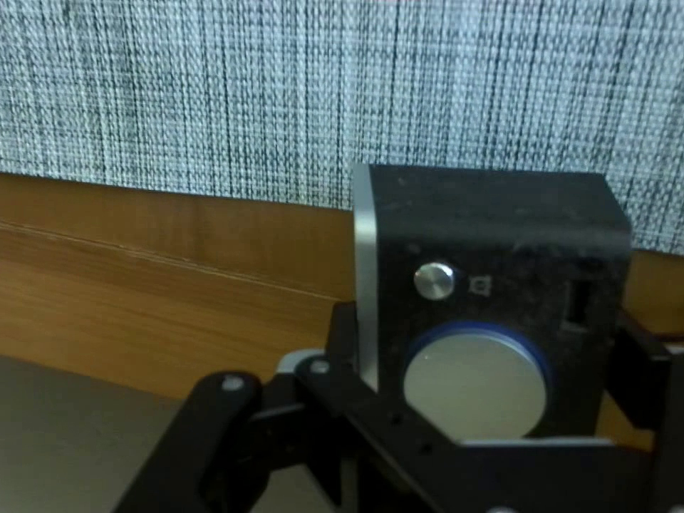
camera depth of point [641, 63] (metres)	0.160
camera depth of point [132, 304] (metres)	0.258
camera depth of point [349, 110] (metres)	0.190
camera depth of point [514, 409] (metres)	0.143
camera depth of point [393, 150] (metres)	0.190
camera depth of point [676, 127] (metres)	0.163
est. distance point [514, 409] to point [120, 123] (metres)	0.184
spatial distance point [132, 304] to point [676, 127] (metres)	0.238
